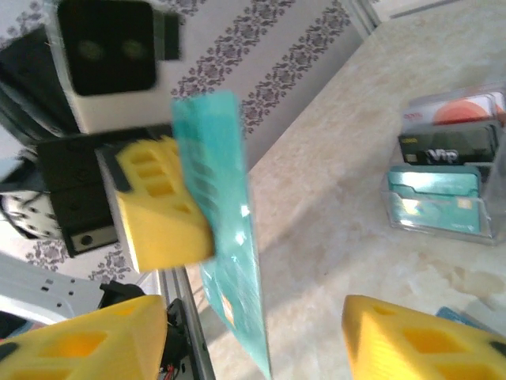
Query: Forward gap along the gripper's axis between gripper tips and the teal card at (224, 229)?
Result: About 15 mm, forward only.
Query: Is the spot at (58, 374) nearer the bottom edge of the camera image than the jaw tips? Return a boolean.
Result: True.
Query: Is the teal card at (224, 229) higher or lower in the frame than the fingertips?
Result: In the frame, the teal card at (224, 229) appears higher than the fingertips.
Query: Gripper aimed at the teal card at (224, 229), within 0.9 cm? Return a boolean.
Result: false
